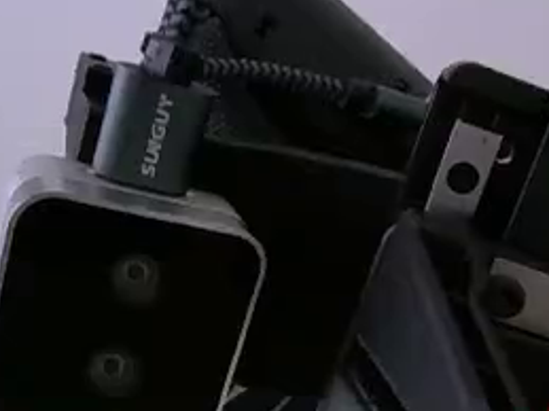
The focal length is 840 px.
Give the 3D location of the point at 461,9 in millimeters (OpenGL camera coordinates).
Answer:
(172, 179, -779)

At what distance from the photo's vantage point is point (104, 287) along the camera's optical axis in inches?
5.51

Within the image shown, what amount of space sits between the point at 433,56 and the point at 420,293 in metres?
0.69

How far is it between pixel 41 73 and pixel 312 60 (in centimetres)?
64.6

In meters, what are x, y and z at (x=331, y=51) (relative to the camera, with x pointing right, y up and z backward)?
(0.015, 0.039, -0.220)

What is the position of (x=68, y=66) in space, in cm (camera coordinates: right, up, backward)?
(-18.1, 12.2, -81.9)

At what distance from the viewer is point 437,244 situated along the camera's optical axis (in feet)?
0.44

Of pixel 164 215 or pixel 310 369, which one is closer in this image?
pixel 164 215

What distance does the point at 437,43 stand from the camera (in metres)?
0.78

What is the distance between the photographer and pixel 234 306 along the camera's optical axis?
0.15 meters

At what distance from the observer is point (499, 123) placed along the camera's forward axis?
0.491 ft

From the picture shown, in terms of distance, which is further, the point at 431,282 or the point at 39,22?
the point at 39,22

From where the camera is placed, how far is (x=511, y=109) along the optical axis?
14.8cm

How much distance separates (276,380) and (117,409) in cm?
3.7

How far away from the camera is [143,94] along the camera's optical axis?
0.14 m

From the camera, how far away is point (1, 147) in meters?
0.83

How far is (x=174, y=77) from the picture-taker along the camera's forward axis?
144mm

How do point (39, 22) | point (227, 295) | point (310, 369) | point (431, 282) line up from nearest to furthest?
point (431, 282)
point (227, 295)
point (310, 369)
point (39, 22)

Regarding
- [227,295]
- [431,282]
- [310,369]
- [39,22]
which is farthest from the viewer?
[39,22]

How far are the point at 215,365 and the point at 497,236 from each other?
5.6 centimetres

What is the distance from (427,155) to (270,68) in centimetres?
6.1
